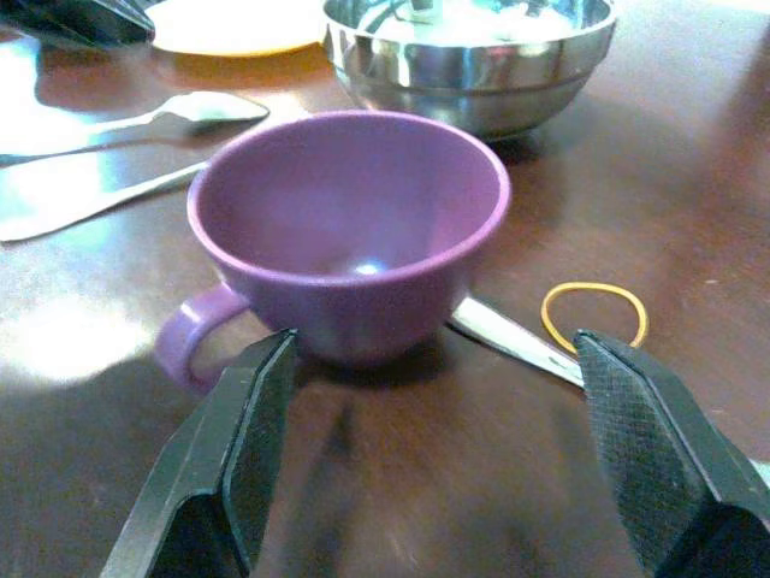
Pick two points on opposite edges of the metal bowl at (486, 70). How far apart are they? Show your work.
True size ≈ 13.8 cm
Edge pixels: (336, 70), (592, 70)
Apparent size = 592 − 336 = 256 px
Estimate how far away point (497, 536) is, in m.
0.134
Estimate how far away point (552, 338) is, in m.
0.185
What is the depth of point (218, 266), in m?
0.136
